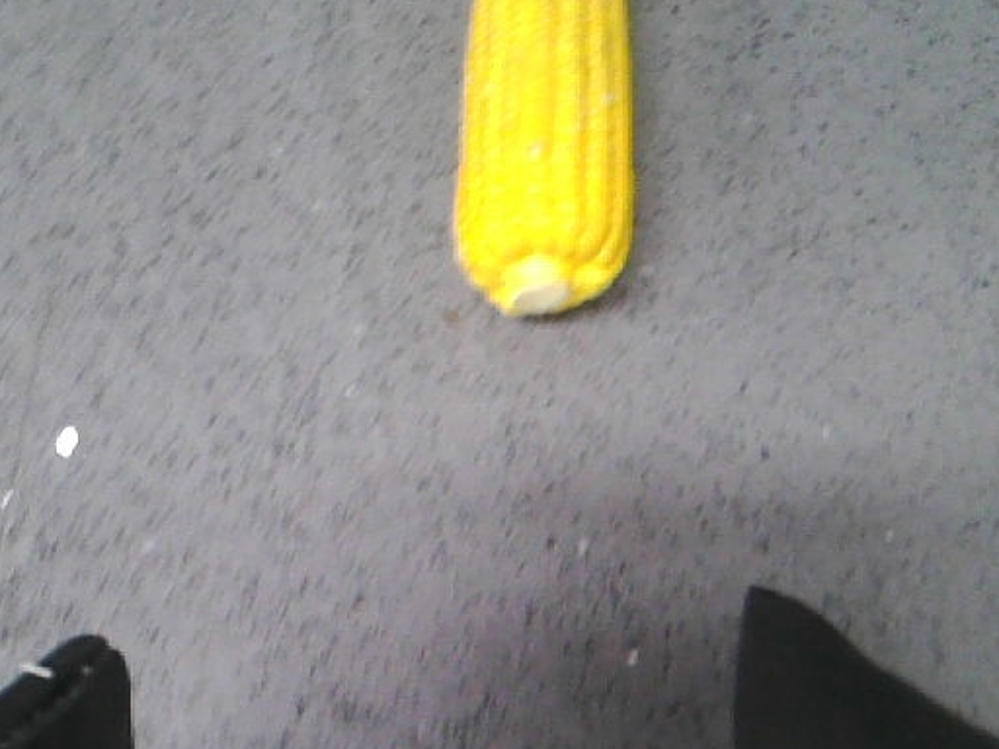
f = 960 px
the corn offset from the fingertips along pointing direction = 168 millimeters
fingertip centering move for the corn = 29 millimeters to the right, then 47 millimeters up
